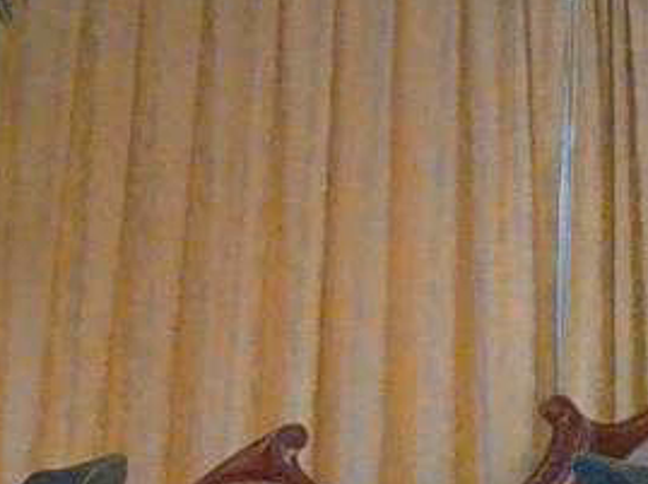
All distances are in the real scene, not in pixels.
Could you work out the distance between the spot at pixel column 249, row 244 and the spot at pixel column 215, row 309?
0.2m.
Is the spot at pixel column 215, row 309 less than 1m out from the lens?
No.
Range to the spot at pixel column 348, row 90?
2.6m.
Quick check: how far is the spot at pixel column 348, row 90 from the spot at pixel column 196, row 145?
0.4m.
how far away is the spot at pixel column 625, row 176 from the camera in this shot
2.6m.
